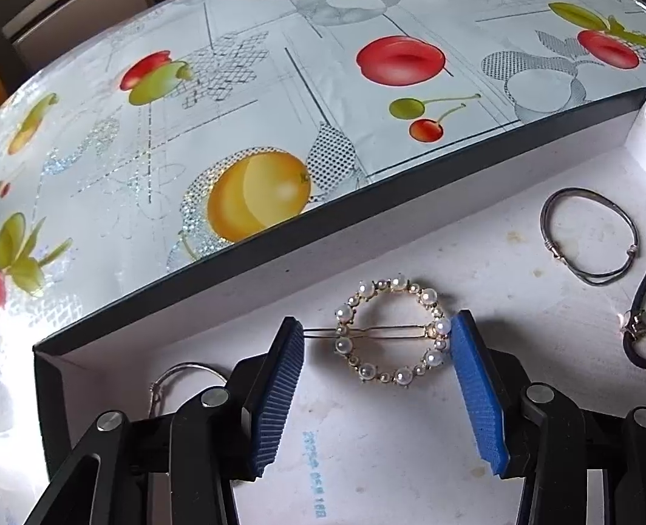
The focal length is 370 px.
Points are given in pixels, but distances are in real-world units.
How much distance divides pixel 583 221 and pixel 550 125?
46 mm

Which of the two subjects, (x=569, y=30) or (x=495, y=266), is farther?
(x=569, y=30)

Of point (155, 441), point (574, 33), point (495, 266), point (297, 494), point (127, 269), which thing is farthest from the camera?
point (574, 33)

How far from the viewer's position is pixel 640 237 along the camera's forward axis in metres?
0.120

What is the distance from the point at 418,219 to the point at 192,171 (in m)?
0.126

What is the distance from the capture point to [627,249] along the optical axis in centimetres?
12.0

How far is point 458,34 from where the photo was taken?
8.18 inches

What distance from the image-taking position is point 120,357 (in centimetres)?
13.4

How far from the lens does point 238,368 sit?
9.7 centimetres

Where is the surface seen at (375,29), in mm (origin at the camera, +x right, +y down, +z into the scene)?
(32, -164, 225)

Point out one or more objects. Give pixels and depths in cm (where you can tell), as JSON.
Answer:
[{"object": "silver ring", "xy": [179, 372]}, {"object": "silver bangle", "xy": [589, 237]}, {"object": "pearl clip", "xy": [393, 340], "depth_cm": 12.7}]

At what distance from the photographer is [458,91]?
18.1 centimetres

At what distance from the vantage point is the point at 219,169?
188 mm

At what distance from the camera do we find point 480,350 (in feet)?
0.302

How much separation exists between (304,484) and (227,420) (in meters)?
0.055

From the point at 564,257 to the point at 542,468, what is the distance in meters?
0.100

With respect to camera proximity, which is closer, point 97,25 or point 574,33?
point 574,33

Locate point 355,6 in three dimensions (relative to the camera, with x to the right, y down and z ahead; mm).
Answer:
(19, -202, 247)
